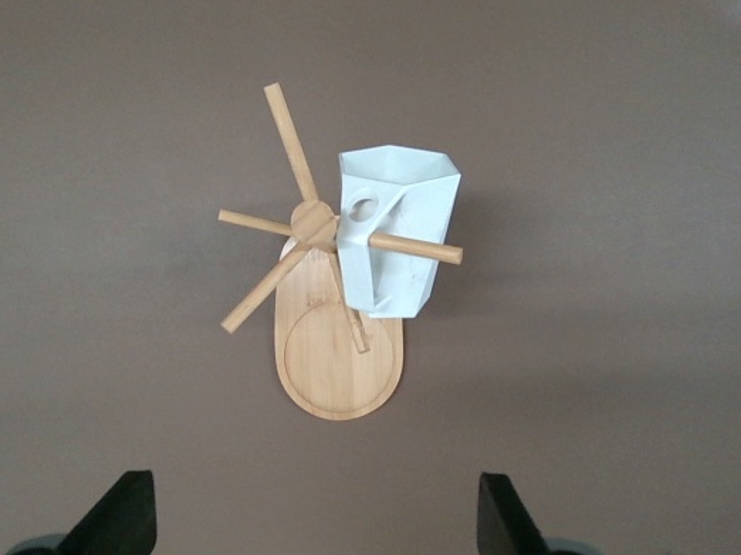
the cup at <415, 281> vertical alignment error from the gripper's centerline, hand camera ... Up 2.2 inches
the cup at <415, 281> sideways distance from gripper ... Right 2.0 inches
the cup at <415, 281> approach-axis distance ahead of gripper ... 7.2 inches
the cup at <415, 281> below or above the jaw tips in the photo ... Above
